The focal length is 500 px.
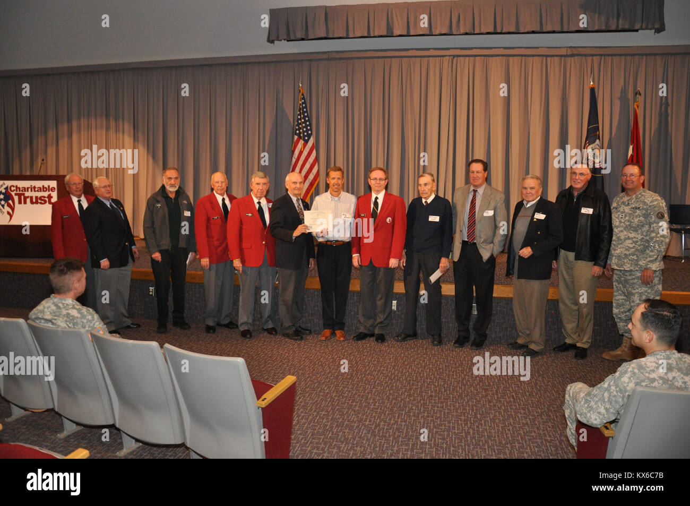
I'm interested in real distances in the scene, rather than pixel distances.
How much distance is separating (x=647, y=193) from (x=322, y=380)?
3296 millimetres

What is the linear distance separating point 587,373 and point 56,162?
35.9 feet

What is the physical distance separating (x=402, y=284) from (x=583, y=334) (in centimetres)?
185

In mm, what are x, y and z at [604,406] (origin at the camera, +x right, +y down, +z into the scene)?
(1070, 633, 2055)

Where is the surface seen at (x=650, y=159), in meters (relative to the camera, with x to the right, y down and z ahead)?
(4.89, -1.49, 7.95)

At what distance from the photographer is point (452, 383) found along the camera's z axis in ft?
13.3

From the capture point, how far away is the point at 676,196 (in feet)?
26.1

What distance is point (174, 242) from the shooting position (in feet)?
18.0

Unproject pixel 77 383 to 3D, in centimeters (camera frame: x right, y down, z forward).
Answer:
(-147, 72, 274)

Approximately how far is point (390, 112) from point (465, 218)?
4523 mm

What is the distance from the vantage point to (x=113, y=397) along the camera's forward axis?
271 cm

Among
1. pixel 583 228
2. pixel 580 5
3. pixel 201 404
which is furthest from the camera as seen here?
pixel 580 5

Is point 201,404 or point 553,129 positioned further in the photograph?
point 553,129

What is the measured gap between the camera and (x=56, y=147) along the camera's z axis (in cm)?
1066

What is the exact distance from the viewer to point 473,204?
16.1ft

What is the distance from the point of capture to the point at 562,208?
4.79 m

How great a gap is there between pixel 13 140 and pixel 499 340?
35.8 ft

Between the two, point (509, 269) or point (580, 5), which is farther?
point (580, 5)

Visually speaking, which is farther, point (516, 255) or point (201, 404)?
point (516, 255)

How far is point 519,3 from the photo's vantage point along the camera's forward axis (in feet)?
25.4

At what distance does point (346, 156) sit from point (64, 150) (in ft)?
20.4

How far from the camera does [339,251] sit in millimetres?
5184

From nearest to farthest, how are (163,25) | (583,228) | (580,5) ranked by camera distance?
1. (583,228)
2. (580,5)
3. (163,25)
